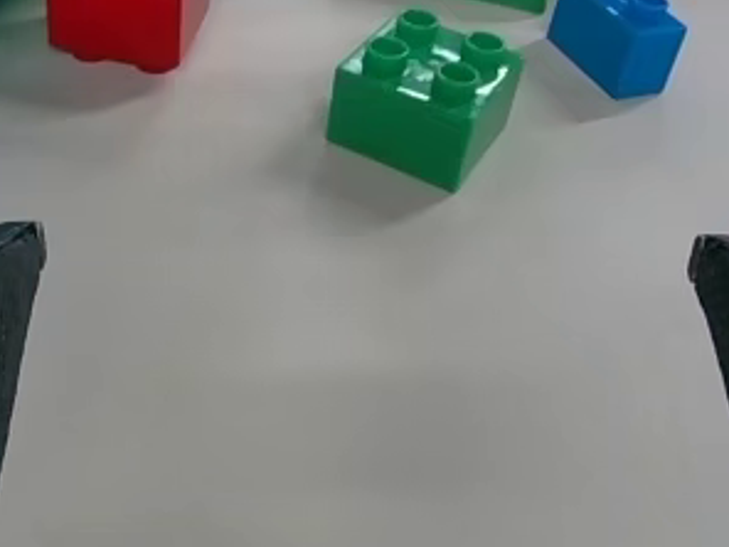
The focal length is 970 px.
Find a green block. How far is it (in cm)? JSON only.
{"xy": [419, 99], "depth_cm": 20.3}
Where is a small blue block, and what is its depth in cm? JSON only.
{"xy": [624, 35], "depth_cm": 23.8}
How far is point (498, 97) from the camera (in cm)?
21.2
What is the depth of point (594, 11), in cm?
24.7
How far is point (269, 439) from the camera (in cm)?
15.6
